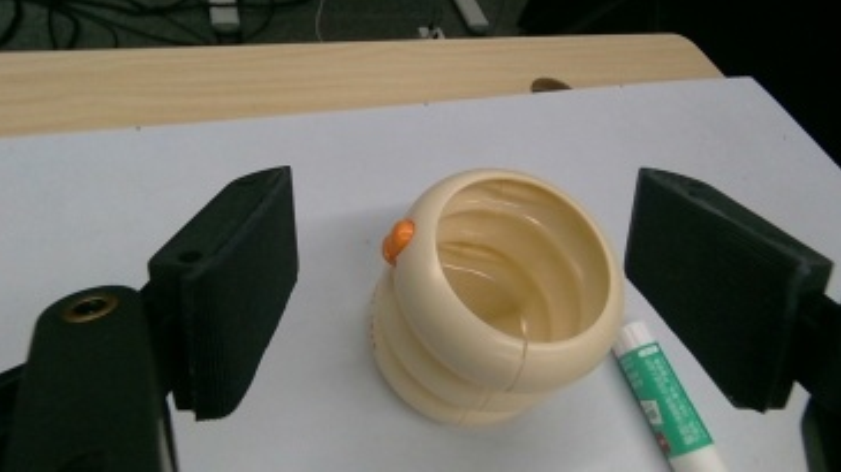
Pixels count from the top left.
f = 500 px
[request] the cream ringed cup how wide
Roughly is fine.
[reply] Somewhere near 12 centimeters.
[request] Need depth of the cream ringed cup from the camera. Roughly is fine.
[reply] Close to 28 centimeters.
